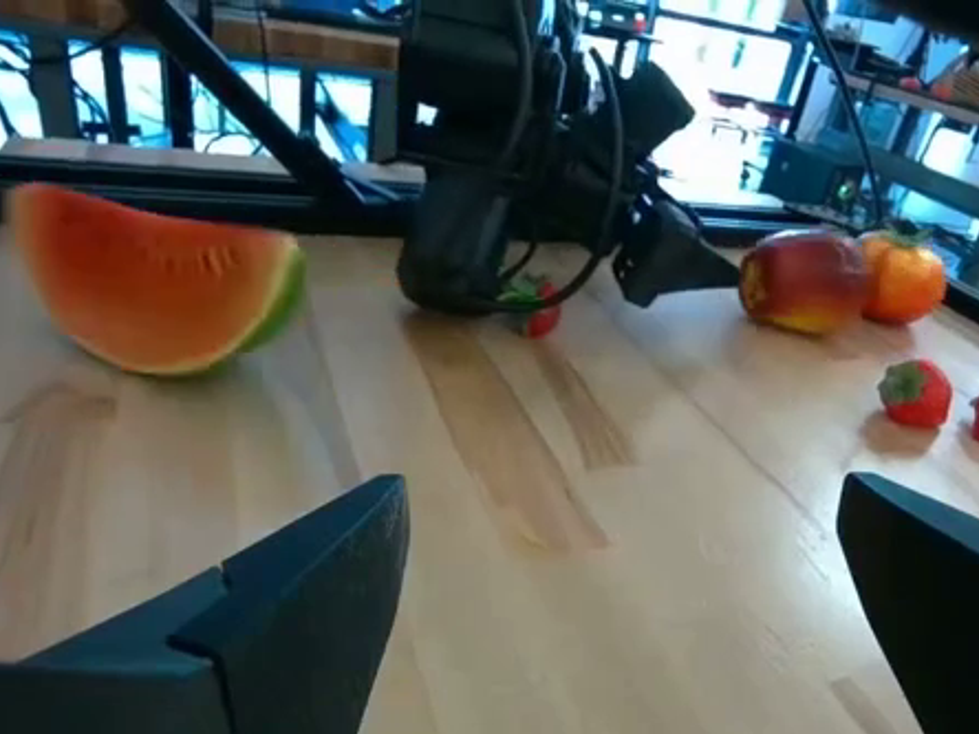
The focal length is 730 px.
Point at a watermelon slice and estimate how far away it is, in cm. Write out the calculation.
Pixel: (164, 278)
Edge pixels: (22, 264), (286, 318)
Size in the image = √((286 − 22)² + (318 − 264)²) = 269 px
True size ≈ 10.8 cm
Depth = focal length × true size / size in the image = 730 × 10.8 / 269 = 29.3 cm
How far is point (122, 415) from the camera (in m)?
0.298
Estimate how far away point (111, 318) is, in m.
0.304
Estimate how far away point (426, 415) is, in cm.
34.2
